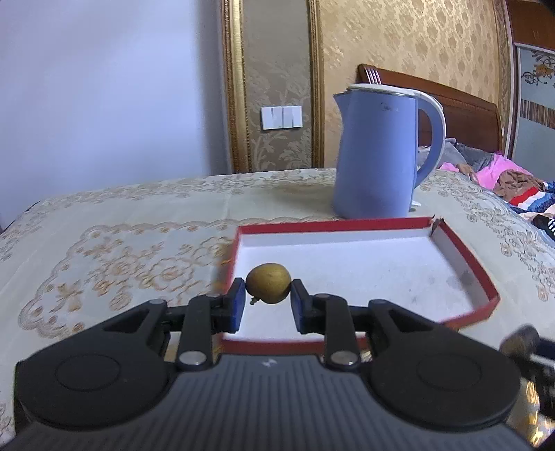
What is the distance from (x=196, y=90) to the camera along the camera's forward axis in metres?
0.90

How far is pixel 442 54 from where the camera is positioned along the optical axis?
3.762 feet

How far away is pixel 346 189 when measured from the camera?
42.5 centimetres

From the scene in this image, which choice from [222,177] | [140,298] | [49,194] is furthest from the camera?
[49,194]

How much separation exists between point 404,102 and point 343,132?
0.390 ft

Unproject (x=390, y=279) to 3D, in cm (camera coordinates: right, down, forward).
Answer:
(15.5, 7.5, 29.8)

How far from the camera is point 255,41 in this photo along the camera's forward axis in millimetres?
807

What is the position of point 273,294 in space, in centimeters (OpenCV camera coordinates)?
(0.2, 4.0, 13.6)

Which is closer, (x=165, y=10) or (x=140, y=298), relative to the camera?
(x=140, y=298)

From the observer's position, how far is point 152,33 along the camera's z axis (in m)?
0.73

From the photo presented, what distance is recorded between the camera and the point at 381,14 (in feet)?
3.04

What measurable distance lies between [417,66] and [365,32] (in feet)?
1.43

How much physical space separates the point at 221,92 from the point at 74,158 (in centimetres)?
66.9

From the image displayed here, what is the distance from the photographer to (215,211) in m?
0.48

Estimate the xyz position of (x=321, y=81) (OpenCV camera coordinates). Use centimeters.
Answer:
(21.9, -57.8, 95.2)

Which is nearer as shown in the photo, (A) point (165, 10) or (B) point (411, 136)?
(B) point (411, 136)

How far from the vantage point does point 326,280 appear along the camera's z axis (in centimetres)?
30.4

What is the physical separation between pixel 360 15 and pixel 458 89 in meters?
1.02

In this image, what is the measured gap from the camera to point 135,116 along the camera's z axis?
0.86m

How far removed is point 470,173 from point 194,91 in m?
1.20

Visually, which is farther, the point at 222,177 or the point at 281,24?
the point at 281,24

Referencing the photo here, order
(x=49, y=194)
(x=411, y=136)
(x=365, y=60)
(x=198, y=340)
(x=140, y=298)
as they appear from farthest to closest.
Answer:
(x=365, y=60) > (x=49, y=194) > (x=411, y=136) > (x=140, y=298) > (x=198, y=340)

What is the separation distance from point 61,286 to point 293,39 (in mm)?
1071
